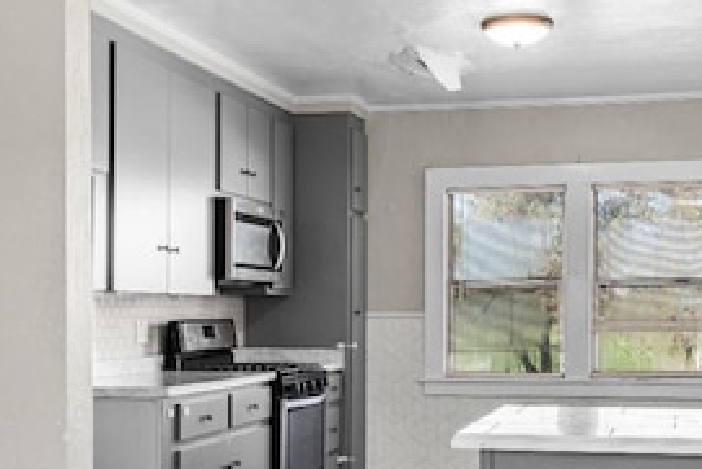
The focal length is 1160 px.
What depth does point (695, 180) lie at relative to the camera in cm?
633

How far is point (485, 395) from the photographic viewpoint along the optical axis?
6.57 meters

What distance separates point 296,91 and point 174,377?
2035mm

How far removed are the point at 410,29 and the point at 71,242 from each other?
7.50 ft

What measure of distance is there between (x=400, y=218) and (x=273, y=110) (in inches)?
41.1

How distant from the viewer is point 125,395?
14.4 feet

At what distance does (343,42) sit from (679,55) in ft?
5.26

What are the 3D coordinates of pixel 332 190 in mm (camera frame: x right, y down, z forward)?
(-97, -242, 6581)

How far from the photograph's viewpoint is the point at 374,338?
684 cm

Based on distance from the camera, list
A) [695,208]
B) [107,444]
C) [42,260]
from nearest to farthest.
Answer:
[42,260] < [107,444] < [695,208]

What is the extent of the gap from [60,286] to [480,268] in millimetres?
3797

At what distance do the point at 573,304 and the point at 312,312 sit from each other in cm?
148

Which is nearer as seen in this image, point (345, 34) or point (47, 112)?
point (47, 112)

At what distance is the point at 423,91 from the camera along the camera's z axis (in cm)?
644

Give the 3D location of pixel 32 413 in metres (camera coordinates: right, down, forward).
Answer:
(-0.89, 0.50, 3.26)

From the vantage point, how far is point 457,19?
16.2 ft

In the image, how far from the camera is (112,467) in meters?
4.39

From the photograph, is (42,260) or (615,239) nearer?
(42,260)

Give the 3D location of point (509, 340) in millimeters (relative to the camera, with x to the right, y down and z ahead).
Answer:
(918, 617, 6635)

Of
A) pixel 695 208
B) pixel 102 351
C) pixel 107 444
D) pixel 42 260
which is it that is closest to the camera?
pixel 42 260

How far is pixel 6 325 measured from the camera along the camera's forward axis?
3304 millimetres

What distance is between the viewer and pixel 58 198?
3293mm
